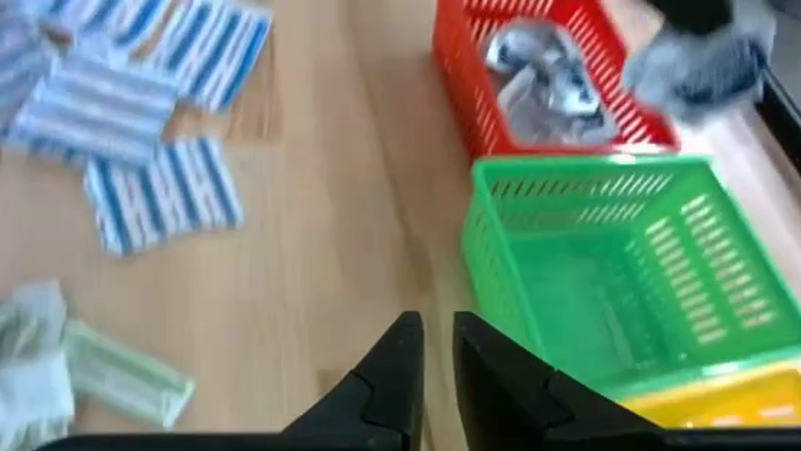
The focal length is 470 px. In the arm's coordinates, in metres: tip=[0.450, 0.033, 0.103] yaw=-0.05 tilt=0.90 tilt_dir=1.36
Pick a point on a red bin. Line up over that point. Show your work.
Red bin: pixel (556, 79)
Where the gripper would land: (376, 422)
Offset right in the image ≈ 0.091 m
Offset up in the image ≈ 0.181 m
Image right, in the arm's axes = (cos(yaw), sin(yaw)) = (cos(-0.05), sin(-0.05)) = (0.999, -0.050)
Image up, in the arm's axes = (-sin(yaw), cos(yaw)) = (0.050, 0.999)
Move = offset right × image right + offset up × image up = 0.091 × (0.999, -0.050) + 0.181 × (0.050, 0.999) = (0.100, 0.176) m
Goal = tip + move = (0.450, 0.033) + (0.100, 0.176) = (0.550, 0.209) m
Length of the move = √(0.100² + 0.176²) = 0.202 m
Lined up before moving (within 0.02 m)? 0.202 ≥ 0.02, so no
